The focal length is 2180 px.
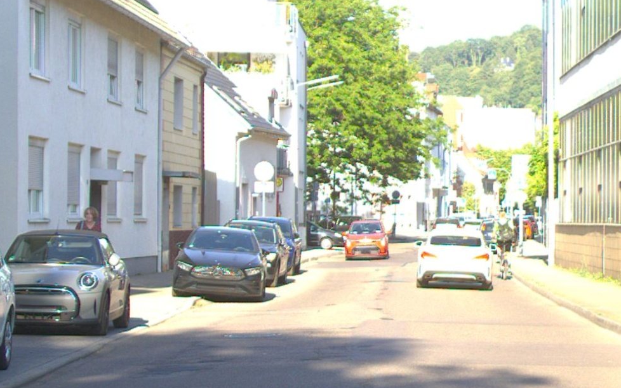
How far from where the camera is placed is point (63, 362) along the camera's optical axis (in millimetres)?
24044

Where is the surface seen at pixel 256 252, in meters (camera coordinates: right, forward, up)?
(-1.05, 42.90, -1.14)

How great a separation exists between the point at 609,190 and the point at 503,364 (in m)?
34.2

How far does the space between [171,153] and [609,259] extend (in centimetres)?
1170

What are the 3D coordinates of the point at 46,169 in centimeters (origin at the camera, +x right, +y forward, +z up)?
(-498, 4124, 46)

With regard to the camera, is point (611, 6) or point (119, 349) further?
point (611, 6)

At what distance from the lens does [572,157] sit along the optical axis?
66896mm

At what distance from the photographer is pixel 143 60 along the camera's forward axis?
171ft

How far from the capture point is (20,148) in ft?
133

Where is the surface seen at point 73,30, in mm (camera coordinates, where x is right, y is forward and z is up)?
(-4719, 43754, 3242)

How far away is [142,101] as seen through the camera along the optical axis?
52.1m

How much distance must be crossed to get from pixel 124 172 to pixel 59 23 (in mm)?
5435

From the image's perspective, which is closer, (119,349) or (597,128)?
(119,349)

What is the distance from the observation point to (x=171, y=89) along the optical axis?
185ft

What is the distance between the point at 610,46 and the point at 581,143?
9.52 m

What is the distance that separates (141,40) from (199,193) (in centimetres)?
1081

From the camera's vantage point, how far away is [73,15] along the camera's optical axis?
143ft

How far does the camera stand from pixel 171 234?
185 ft

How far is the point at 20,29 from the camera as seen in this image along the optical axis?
40661mm

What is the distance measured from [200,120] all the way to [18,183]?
71.6 ft
